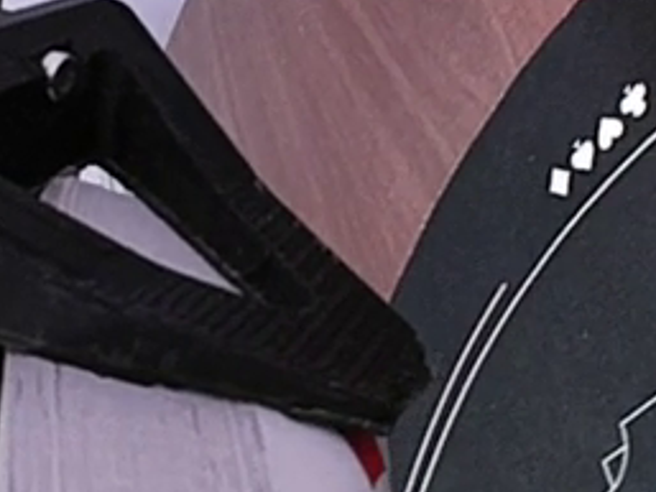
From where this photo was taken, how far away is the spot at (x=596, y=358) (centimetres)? 21.2 centimetres
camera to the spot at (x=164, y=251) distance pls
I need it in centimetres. 11.5 centimetres
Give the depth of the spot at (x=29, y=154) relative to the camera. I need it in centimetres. 11.6 centimetres
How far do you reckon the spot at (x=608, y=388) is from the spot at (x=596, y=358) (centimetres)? 0.9 centimetres
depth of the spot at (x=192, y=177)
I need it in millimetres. 117 millimetres
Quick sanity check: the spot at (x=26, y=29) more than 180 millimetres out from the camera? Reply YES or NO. NO
